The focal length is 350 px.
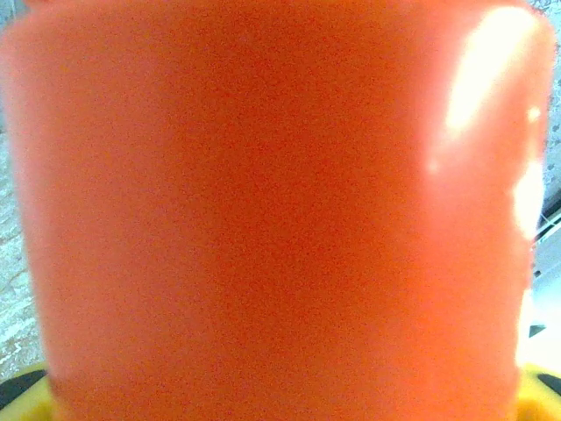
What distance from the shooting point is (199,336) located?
0.05 meters

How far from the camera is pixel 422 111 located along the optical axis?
4.8 cm

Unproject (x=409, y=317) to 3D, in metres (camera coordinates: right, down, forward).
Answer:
(0.019, 0.016, 0.052)

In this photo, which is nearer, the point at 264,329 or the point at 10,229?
the point at 264,329

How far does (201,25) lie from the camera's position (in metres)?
0.04

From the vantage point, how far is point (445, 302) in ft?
0.17

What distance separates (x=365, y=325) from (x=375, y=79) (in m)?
0.04

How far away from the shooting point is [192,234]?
0.05m

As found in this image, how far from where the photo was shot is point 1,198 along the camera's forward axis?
435mm

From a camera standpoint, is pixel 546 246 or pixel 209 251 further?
pixel 546 246

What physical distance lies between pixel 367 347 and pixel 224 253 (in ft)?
0.08

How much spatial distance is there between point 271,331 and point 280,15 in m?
0.04

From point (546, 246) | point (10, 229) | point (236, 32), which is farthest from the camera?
point (10, 229)

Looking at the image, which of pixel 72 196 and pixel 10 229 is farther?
pixel 10 229

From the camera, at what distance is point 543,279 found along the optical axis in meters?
0.38

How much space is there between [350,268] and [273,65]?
1.19 inches

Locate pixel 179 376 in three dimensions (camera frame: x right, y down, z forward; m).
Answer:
(-0.016, 0.026, 0.053)

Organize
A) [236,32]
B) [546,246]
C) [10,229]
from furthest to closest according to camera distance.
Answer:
[10,229] > [546,246] > [236,32]

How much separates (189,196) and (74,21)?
3.0cm

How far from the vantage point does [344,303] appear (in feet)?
0.16

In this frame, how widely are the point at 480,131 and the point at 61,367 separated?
0.08m

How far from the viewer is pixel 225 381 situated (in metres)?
0.05

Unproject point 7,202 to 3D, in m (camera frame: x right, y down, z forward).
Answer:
(-0.354, -0.011, 0.434)
